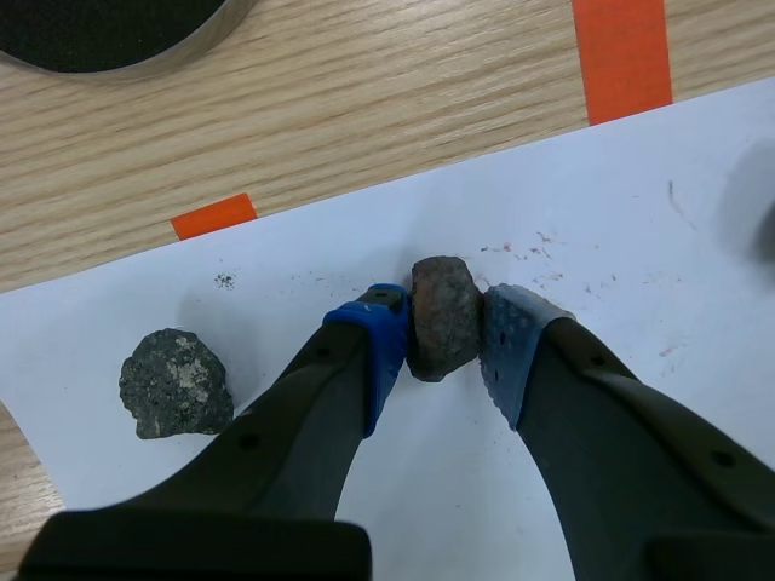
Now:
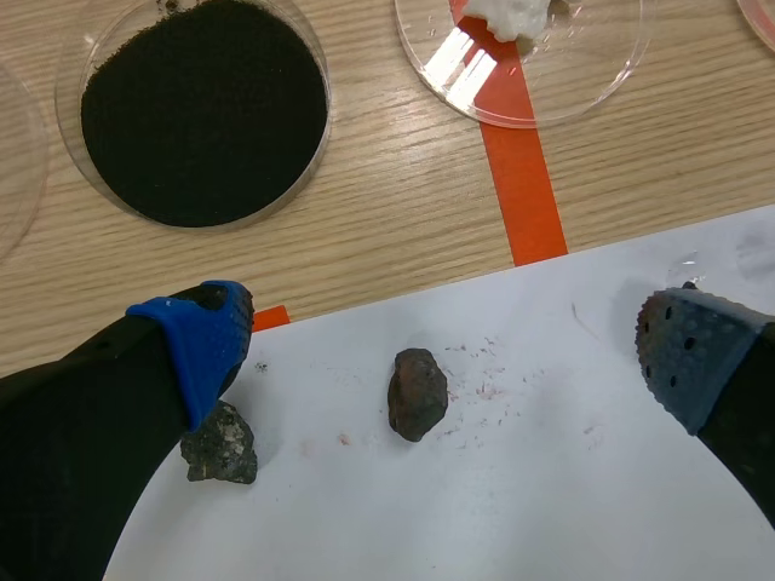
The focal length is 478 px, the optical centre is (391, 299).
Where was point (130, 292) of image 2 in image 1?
[16, 180]
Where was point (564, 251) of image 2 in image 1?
[668, 99]
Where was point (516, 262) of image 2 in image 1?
[592, 118]
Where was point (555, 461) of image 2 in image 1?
hidden
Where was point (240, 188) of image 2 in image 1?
[151, 0]
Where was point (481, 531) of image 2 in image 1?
[517, 470]
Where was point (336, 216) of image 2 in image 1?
[313, 47]
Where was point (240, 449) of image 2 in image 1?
[203, 396]
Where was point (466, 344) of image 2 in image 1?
[511, 242]
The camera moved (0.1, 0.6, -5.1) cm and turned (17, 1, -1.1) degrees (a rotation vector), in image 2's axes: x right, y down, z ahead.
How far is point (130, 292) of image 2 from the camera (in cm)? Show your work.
Match in image 1: (16, 180)
Lens distortion: small
Corrected for the turn = (16, 180) rotated by (-17, -1, 1.1) degrees = (15, 317)
Shift in x = 15 − 130 = -115 px
Pixels from centre = 15 − 391 = -376 px
Depth = (focal length × move right − pixels from centre × move ahead) / shift = (478 × 0.1 − (-376) × (-5.1)) / (-115) = (47.8 − 1917.6) / (-115) = -1869.8 / (-115) = 16.3 cm
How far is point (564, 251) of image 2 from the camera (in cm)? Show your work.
Match in image 1: (668, 99)
Lens distortion: small
Corrected for the turn = (668, 99) rotated by (-17, -1, 1.1) degrees = (640, 257)
Shift in x = 640 − 564 = 76 px
Pixels from centre = 640 − 391 = 249 px
Depth = (focal length × move right − pixels from centre × move ahead) / shift = (478 × 0.1 − 249 × (-5.1)) / 76 = (47.8 − (-1269.9)) / 76 = 1317.7 / 76 = 17.3 cm
